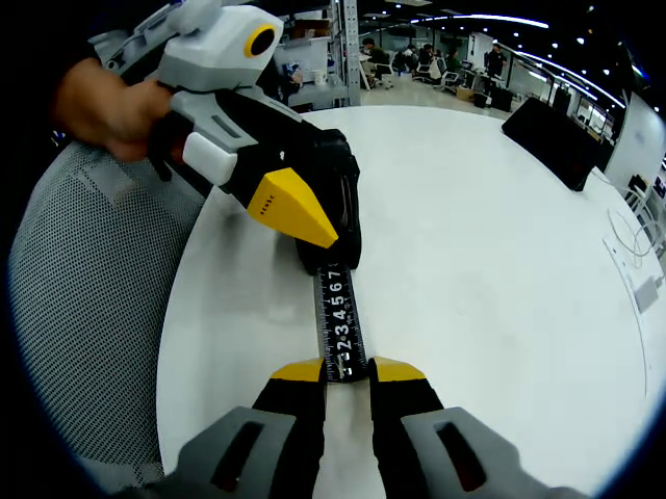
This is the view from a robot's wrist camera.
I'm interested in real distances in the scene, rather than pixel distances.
(1) Tell me how far it is between the point at [195, 130] and the point at [454, 244].
Solution: 20.3 cm
(2) Tell me how far it is between the point at [284, 285] and the point at [465, 360].
Solution: 13.8 cm
(3) Tell me how far it is between the point at [252, 82] and the point at [488, 390].
Solution: 30.0 cm
(4) what is distance of the point at [252, 82] to the camera
Solution: 14.0 cm
(5) From this vantage point, how far off is the point at [450, 291]?
Solution: 14.6 cm
(6) Check: the point at [195, 130] nearer than 5.7 cm to camera? Reply YES or NO.
Solution: NO
(7) which one closer to camera, the point at [284, 285] or the point at [488, 390]?
Solution: the point at [488, 390]
